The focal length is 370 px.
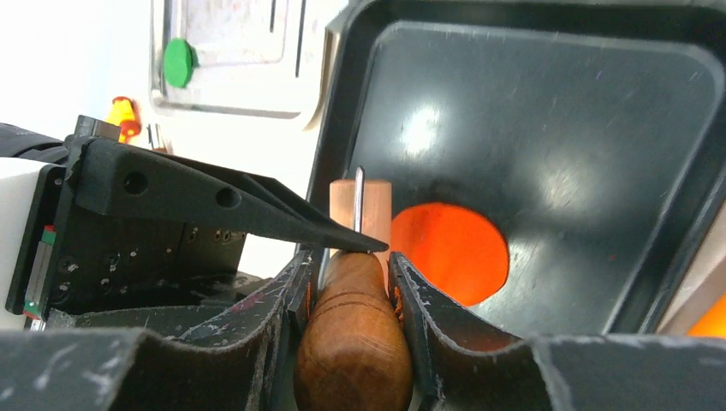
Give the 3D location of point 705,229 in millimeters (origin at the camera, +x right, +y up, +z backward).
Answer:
(147, -9, -157)

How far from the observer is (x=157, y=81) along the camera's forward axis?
52.0cm

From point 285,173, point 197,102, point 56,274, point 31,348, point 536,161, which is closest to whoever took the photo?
point 31,348

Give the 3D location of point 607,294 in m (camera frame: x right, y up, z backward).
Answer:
(0.134, -0.047, -0.201)

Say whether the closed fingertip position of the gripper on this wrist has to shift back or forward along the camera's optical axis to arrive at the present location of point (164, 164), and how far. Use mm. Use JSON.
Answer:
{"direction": "back", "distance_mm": 26}

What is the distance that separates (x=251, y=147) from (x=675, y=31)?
34.9cm

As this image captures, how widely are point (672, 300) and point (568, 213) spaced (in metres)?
0.064

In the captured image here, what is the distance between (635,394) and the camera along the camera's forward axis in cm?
3.2

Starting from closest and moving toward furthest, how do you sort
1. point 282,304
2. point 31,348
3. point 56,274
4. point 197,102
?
point 31,348
point 282,304
point 56,274
point 197,102

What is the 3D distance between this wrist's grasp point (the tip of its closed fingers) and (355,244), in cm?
2.3

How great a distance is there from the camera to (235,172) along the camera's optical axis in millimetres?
174

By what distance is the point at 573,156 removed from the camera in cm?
20.8

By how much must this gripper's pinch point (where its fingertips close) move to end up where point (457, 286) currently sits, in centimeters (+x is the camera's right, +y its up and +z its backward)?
(6.7, -3.2, -9.8)

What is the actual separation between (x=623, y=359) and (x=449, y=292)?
0.733 ft

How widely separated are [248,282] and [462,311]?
0.130 metres

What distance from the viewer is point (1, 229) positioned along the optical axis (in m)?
0.108

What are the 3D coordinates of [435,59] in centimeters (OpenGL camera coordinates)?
(5.0, 10.4, -25.7)

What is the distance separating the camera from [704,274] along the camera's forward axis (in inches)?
6.93

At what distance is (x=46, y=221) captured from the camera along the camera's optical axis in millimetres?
116

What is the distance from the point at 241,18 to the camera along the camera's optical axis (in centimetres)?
39.6

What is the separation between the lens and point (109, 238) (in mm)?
127

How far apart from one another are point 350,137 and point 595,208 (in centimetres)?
18.4

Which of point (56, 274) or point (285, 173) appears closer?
point (56, 274)

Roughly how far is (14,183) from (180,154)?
1.376 feet

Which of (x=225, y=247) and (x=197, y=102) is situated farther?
(x=197, y=102)

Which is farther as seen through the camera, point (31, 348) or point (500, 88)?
point (500, 88)

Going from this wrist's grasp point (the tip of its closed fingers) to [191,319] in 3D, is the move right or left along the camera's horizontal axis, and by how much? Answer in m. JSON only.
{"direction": "left", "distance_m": 0.062}
